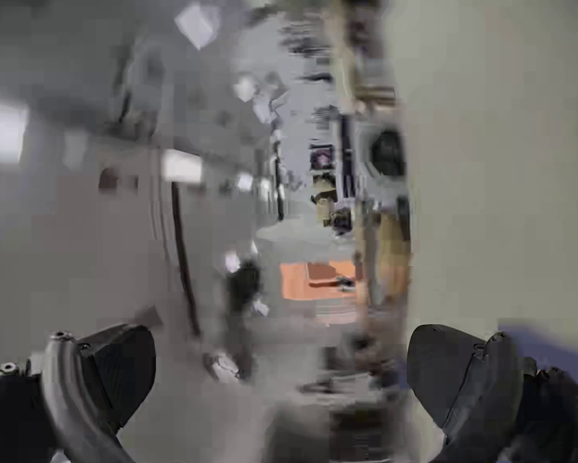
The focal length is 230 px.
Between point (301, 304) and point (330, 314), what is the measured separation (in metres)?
1.089

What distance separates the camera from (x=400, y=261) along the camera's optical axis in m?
1.620

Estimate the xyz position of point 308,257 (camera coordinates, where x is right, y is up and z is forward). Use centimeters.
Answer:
(55.5, -74.7, 653.4)

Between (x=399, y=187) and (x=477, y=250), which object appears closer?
(x=477, y=250)

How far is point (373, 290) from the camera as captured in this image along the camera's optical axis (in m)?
1.508

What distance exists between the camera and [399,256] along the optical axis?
163.5 cm

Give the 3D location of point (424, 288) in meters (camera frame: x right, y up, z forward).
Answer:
(0.573, -0.247, 0.860)

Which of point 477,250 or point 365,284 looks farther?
point 365,284

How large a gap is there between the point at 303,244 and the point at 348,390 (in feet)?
13.506

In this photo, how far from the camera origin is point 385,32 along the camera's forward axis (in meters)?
0.711

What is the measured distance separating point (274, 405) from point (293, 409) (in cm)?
42.4

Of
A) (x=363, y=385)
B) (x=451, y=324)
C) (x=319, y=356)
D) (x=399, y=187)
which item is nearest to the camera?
(x=451, y=324)

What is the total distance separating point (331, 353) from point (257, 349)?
2298 mm

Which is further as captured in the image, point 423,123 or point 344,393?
point 344,393

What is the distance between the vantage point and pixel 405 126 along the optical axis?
2.722ft

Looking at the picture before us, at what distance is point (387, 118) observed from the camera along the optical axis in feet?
4.388

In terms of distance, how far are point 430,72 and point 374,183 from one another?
0.925m

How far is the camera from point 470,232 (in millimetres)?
480

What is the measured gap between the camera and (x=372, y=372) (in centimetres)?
316.4

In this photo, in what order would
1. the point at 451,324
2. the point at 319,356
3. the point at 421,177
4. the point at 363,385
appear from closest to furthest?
the point at 451,324
the point at 421,177
the point at 363,385
the point at 319,356

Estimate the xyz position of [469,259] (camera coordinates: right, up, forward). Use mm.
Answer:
(480, -82, 494)

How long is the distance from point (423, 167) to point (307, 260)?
5905mm

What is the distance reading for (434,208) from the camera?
0.698 m
